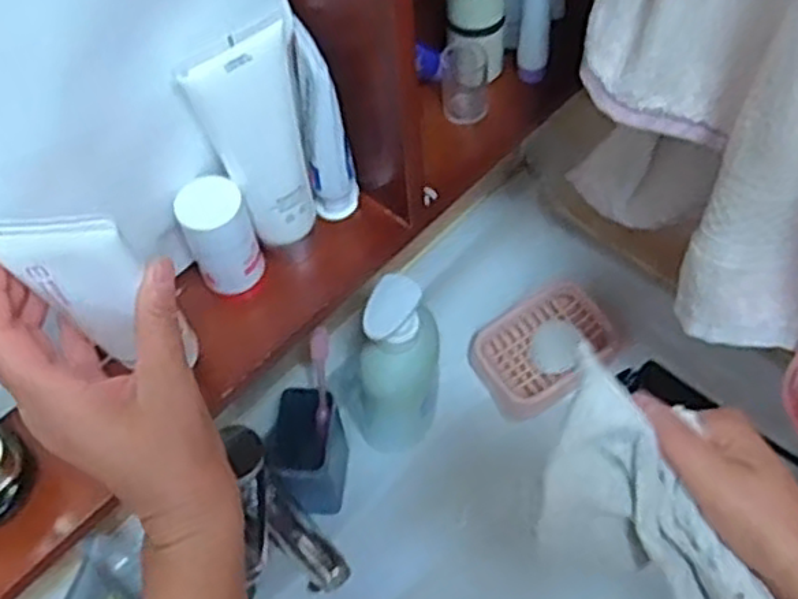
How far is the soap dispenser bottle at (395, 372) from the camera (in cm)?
68.1
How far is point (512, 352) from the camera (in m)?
0.769
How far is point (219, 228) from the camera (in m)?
0.457
